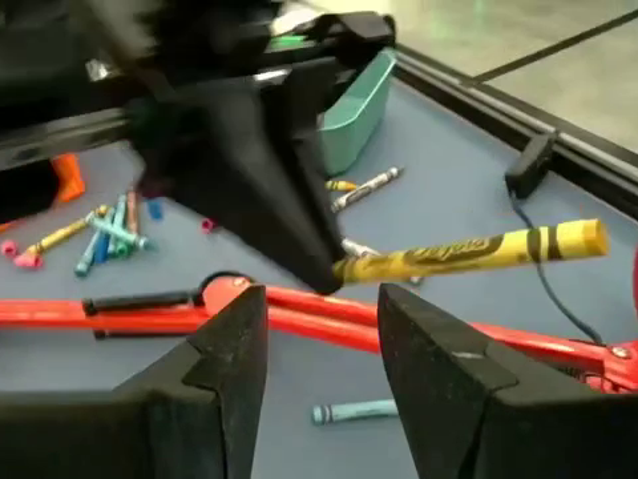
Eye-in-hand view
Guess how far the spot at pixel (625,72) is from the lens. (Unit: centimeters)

209.4 centimeters

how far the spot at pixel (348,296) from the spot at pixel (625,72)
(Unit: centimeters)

238.8 centimeters

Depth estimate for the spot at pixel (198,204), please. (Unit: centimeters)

14.9 centimeters

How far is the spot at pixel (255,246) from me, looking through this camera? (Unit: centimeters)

14.9 centimeters

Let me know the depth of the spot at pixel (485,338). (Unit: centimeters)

7.7 centimeters

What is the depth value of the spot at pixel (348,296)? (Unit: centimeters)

31.5 centimeters

